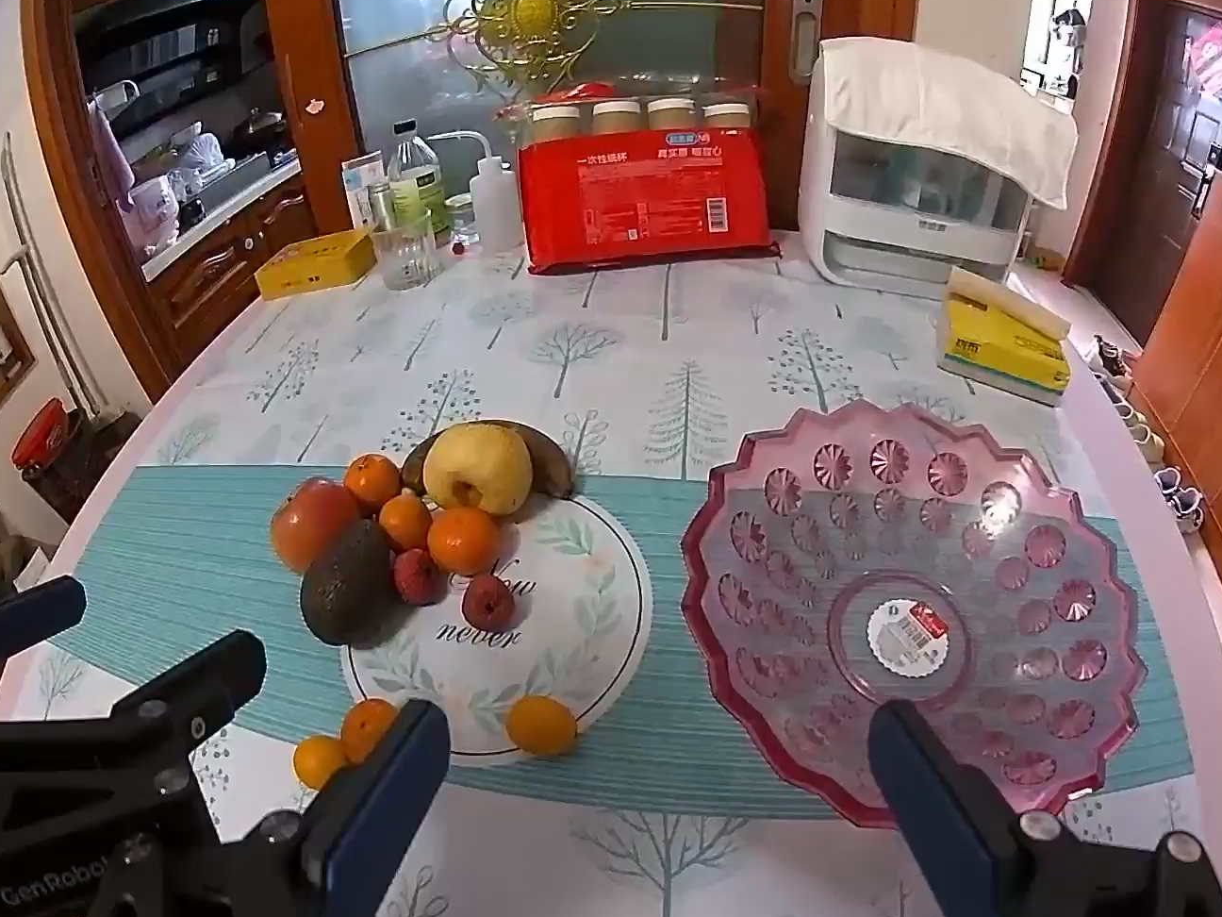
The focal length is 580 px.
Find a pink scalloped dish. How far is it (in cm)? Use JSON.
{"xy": [870, 557], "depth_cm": 35.4}
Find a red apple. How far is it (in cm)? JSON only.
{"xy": [309, 519], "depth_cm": 32.3}
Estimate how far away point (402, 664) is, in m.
0.317
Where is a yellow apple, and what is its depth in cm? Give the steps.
Pixel: (477, 463)
Opposite edges: (472, 506), (485, 424)
Size in the image = sqrt((485 - 472)^2 + (506 - 424)^2) = 83 px
Real size: about 5.3 cm
Distance from the camera = focal length * real size / size in the image = 580 * 5.3 / 83 = 37.0 cm
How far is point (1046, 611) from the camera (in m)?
0.299
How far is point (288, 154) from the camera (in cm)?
139.0
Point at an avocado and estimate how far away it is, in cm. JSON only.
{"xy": [352, 600], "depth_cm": 29.8}
